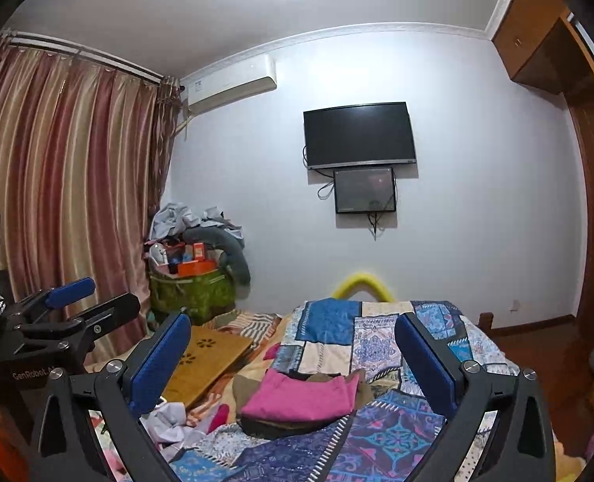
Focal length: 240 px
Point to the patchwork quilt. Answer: (392, 435)
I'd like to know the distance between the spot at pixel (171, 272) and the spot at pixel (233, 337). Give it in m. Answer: 0.89 m.
